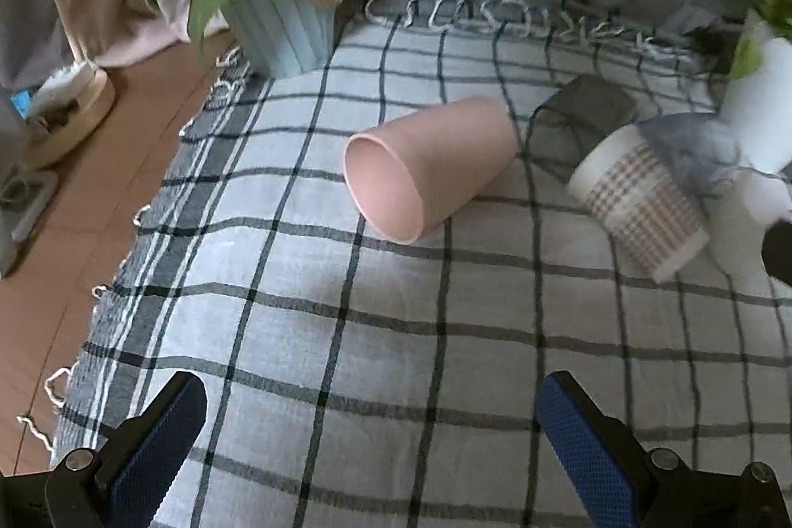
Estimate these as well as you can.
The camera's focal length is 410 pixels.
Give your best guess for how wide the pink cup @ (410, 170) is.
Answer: Maybe 6.3 cm.
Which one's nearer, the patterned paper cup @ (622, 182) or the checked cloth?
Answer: That's the checked cloth.
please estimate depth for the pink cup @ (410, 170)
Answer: Its depth is about 20.5 cm.
